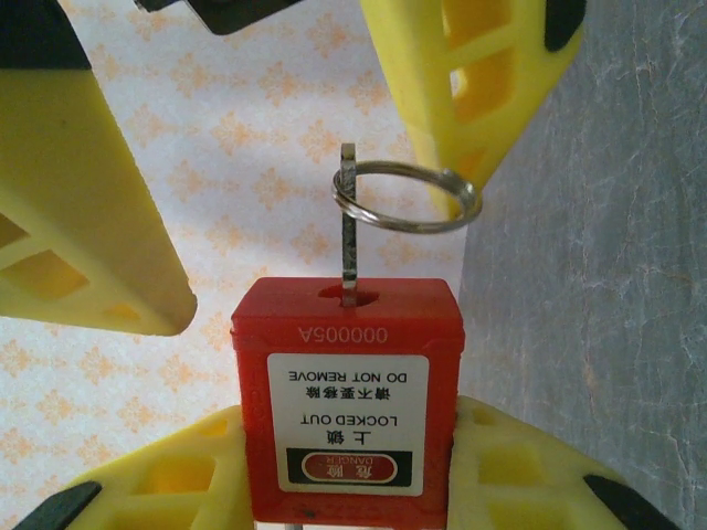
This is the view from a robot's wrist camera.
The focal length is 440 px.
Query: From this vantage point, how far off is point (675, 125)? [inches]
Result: 9.0
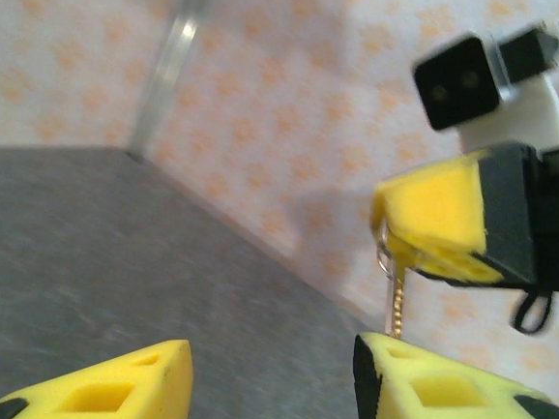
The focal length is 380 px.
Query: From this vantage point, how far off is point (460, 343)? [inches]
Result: 25.7
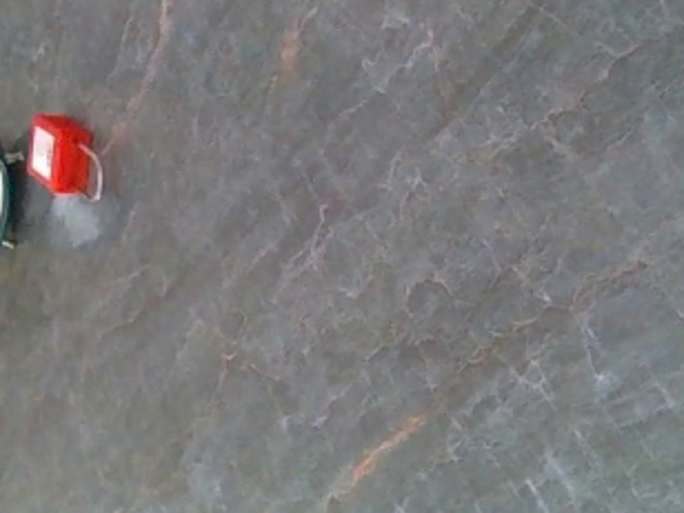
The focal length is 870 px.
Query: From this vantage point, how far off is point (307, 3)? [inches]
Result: 14.5
